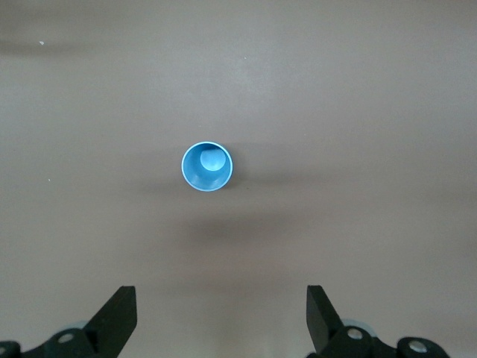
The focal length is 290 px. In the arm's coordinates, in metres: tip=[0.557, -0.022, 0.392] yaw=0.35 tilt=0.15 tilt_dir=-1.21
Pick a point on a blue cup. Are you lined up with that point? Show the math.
Blue cup: pixel (207, 167)
Where the gripper would land: (234, 165)
Error right in the image ≈ -0.051 m
Error up in the image ≈ 0.000 m
Image right, in the arm's axes = (cos(yaw), sin(yaw)) = (cos(0.35), sin(0.35)) = (0.939, 0.343)
Image up, in the arm's axes = (-sin(yaw), cos(yaw)) = (-0.343, 0.939)
Move = error right * image right + error up * image up = -0.051 * (0.939, 0.343) + 0.000 * (-0.343, 0.939) = (-0.048, -0.017) m
New position = tip + move = (0.557, -0.022) + (-0.048, -0.017) = (0.509, -0.039) m
Distance to move = sqrt((-0.048)^2 + (-0.017)^2) = 0.051 m
Lined up (within 0.02 m)? 0.051 >= 0.02, so no
